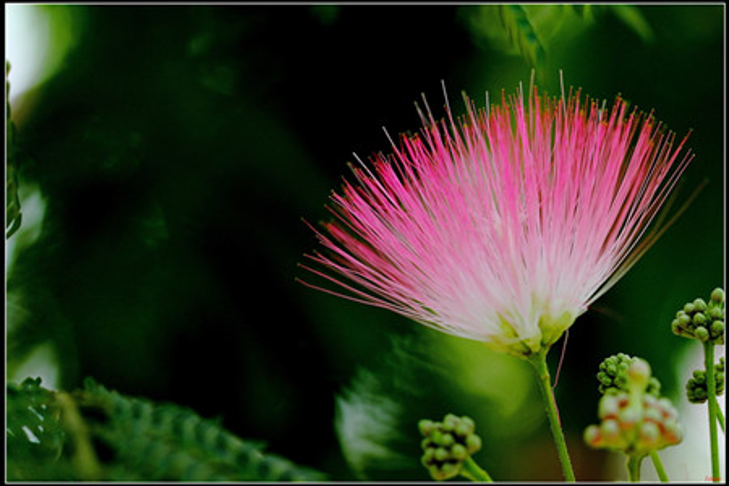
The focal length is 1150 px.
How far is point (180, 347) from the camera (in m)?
0.169
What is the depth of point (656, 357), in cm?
16.1
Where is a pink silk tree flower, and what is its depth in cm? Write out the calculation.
Pixel: (501, 216)
Opposite edges: (306, 284), (692, 157)
Apparent size = √((692 - 306)² + (284 - 157)²) = 406 px
True size ≈ 4.8 cm
Depth = focal length × true size / apparent size = 1150 × 4.8 / 406 = 13.6 cm
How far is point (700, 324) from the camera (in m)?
0.128
